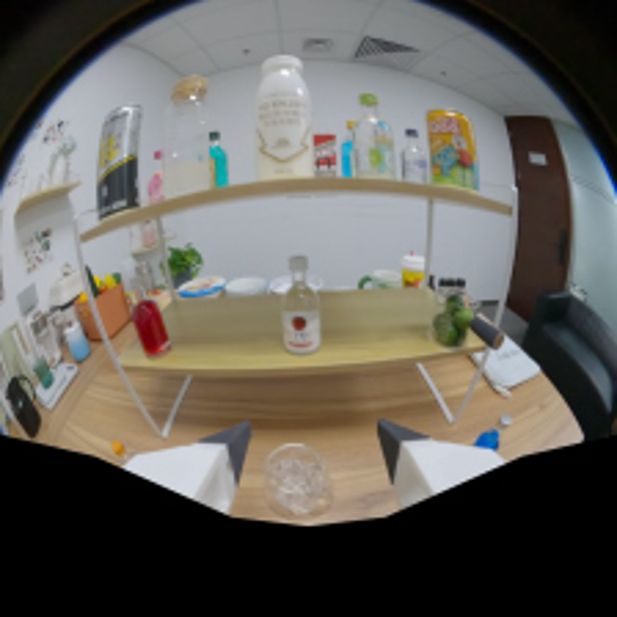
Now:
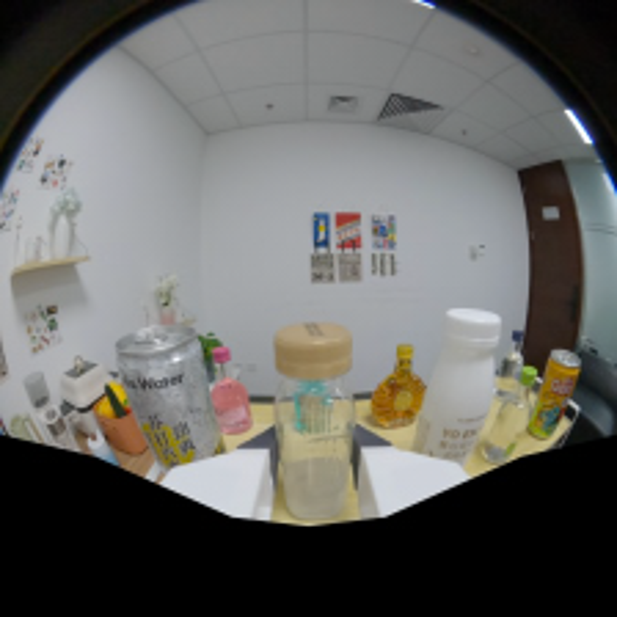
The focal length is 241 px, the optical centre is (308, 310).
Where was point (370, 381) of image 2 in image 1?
hidden
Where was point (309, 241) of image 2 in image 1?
hidden
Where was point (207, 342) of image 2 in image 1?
[185, 252]
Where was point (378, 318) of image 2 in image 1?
[355, 232]
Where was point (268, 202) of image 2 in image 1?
[245, 129]
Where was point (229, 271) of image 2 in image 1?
hidden
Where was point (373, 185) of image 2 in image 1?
[348, 111]
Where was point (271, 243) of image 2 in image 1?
[248, 164]
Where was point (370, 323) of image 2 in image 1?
[347, 237]
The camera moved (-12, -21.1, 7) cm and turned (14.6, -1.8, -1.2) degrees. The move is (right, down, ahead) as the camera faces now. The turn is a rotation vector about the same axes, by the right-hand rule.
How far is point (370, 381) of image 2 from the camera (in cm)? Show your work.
Match in image 1: hidden, so can't triangulate
Depth by eye ~ 210.8 cm
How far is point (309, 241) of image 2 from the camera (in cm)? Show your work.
Match in image 1: hidden, so can't triangulate
Depth by eye ~ 187.3 cm
